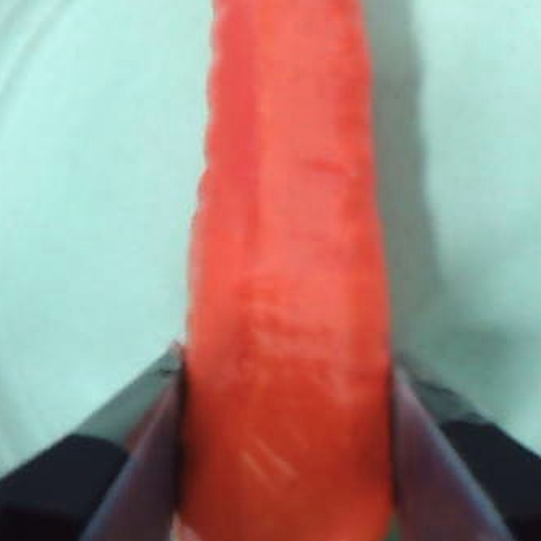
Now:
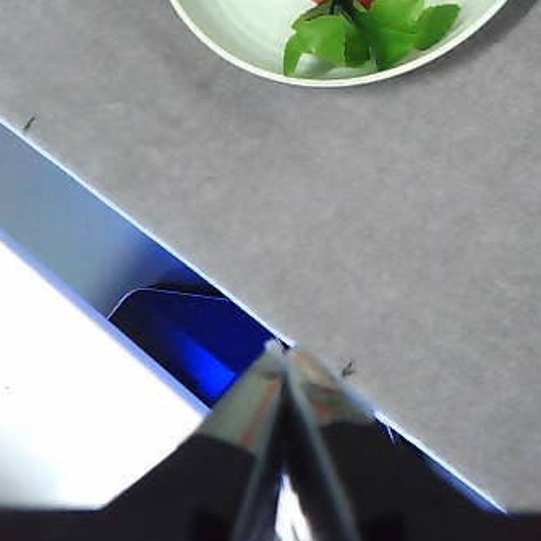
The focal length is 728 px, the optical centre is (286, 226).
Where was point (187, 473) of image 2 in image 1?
on the gripper
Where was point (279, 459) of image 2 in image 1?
on the gripper
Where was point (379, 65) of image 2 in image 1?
out of view
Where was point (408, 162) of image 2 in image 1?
out of view
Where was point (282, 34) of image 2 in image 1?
out of view
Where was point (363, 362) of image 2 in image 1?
out of view
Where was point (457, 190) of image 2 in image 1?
out of view
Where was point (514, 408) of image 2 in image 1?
out of view
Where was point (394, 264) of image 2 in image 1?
out of view
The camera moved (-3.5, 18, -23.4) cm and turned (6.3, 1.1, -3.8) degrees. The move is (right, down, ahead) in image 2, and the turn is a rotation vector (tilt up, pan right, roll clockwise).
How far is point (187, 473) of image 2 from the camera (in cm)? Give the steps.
In image 1: it moves with the camera, so can't triangulate
Depth by eye ≈ 8.6 cm
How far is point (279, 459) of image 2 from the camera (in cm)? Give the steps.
In image 1: it moves with the camera, so can't triangulate
Depth by eye ≈ 11.7 cm
